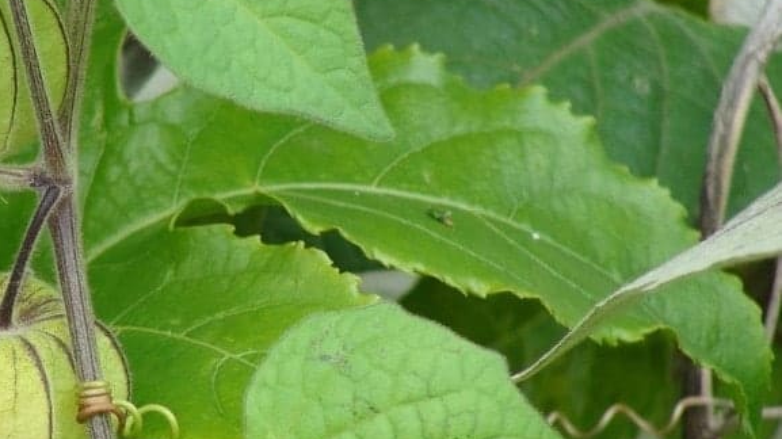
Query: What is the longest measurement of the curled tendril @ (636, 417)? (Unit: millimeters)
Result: 29
